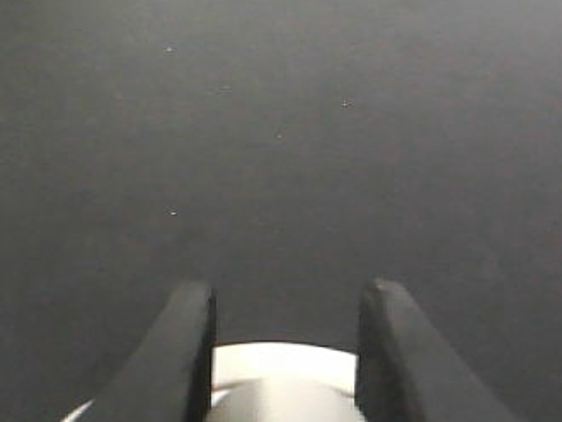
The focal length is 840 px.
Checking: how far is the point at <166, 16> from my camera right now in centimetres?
51.3 cm
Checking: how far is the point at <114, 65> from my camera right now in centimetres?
45.1 cm
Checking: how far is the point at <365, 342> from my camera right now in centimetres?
11.2 cm
